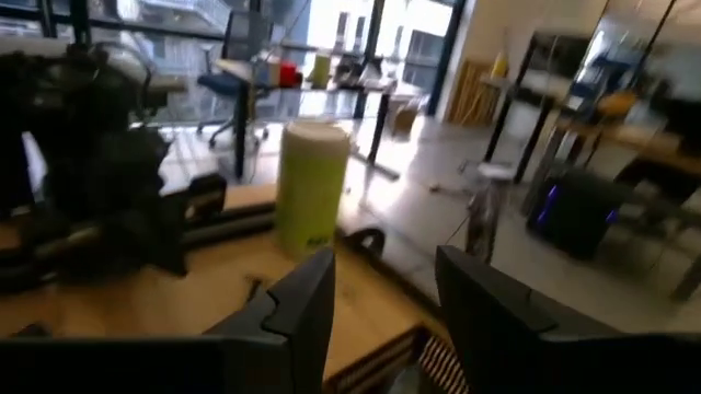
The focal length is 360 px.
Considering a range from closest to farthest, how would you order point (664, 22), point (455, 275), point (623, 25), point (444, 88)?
point (455, 275)
point (664, 22)
point (623, 25)
point (444, 88)

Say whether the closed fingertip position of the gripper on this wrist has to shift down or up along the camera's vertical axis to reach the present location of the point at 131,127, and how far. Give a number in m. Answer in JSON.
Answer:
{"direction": "up", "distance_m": 0.089}

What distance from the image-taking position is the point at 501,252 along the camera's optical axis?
2442 millimetres

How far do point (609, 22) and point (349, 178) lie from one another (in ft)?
8.457

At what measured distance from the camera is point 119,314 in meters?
0.429

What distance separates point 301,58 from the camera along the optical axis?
3.717m

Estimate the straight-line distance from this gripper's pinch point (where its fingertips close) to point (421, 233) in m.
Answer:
2.394

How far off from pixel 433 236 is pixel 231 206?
76.50 inches

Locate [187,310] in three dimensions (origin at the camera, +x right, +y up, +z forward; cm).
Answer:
(-21.9, -14.5, 45.5)

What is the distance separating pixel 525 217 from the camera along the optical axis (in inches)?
119.84

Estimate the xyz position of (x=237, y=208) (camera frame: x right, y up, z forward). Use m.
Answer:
(-0.227, -0.020, 0.669)

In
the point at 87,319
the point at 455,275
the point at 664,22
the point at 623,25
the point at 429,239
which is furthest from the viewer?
the point at 623,25

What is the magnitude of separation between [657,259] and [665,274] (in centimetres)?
23.5

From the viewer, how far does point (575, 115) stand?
8.179 ft

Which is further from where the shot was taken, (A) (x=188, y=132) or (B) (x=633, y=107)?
(A) (x=188, y=132)

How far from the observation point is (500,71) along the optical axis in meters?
3.217

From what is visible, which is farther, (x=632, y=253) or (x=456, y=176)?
(x=456, y=176)

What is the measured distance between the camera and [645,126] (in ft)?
7.993

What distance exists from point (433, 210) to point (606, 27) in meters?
2.185

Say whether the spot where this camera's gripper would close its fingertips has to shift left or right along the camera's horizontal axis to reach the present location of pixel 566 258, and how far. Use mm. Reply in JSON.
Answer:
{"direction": "right", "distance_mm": 1488}

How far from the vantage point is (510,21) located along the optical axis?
4.899 metres

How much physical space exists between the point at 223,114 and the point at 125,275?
10.418ft

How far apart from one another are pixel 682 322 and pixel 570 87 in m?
1.758

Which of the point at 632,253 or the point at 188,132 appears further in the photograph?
the point at 188,132

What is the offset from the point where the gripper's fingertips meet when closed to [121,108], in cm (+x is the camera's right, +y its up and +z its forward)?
(-24.2, 10.5, 23.5)

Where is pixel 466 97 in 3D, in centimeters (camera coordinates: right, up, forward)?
(169.1, 156.1, 554.0)

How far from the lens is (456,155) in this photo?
168.72 inches
